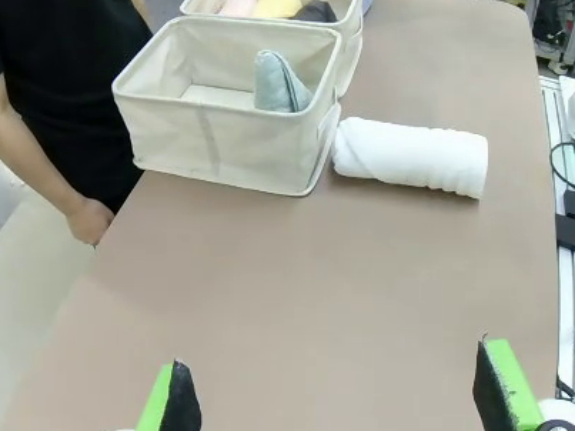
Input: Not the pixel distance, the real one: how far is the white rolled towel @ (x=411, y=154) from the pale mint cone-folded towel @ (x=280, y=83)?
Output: 19.7 cm
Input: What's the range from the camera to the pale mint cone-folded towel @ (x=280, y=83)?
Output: 59.9 cm
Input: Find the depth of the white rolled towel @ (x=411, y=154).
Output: 66.2 cm
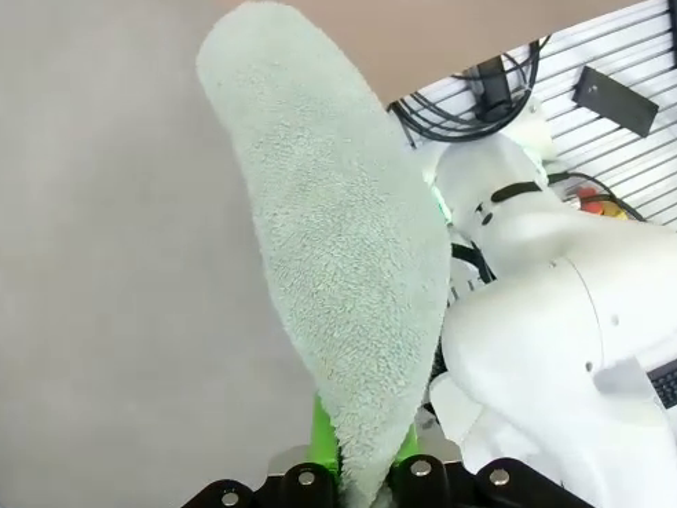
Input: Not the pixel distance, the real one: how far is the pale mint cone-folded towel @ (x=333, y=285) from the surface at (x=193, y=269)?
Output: 158.0 cm
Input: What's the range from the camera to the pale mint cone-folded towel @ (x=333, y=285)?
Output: 13.9 cm
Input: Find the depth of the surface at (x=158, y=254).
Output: 160.5 cm
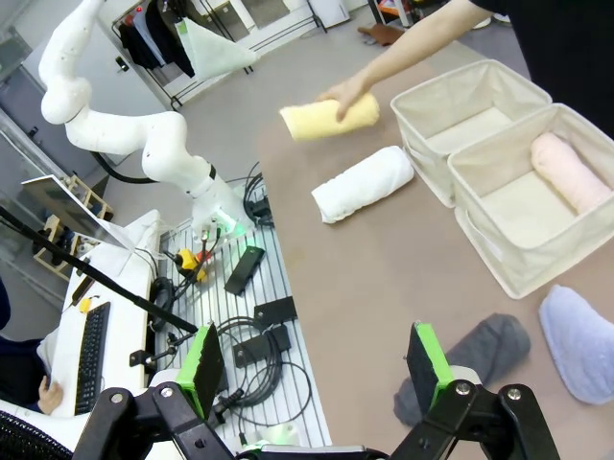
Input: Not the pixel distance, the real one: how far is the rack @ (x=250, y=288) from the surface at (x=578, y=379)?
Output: 79.6 cm
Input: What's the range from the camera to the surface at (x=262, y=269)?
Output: 96.2 cm
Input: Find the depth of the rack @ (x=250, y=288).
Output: 93.8 cm
